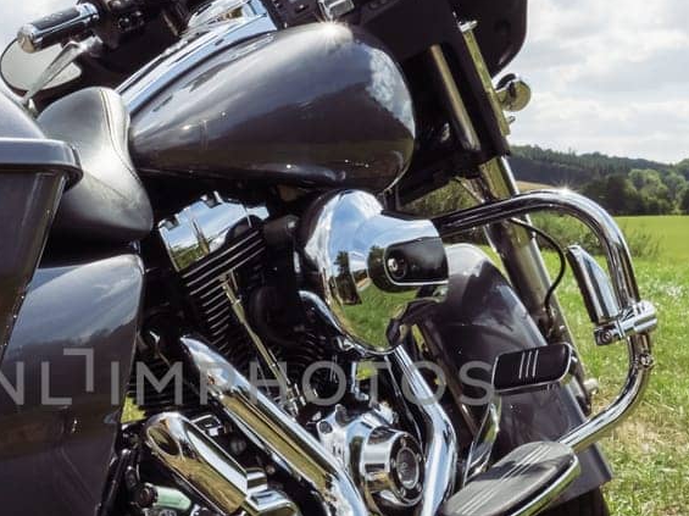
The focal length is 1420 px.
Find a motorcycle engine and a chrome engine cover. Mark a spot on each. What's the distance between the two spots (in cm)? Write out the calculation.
Motorcycle engine: pixel (316, 318), depth ≈ 153.8 cm
Chrome engine cover: pixel (371, 267), depth ≈ 148.5 cm
Difference in the image plane ≈ 7.4 cm
Depth difference = 153.8 - 148.5 = 5.3 cm
Distance = sqrt(difference in the image plane^2 + depth difference^2) = sqrt(7.4^2 + 5.3^2) = 9.1 cm
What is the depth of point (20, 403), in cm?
111.2
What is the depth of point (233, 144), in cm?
144.1
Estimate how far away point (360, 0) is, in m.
1.887
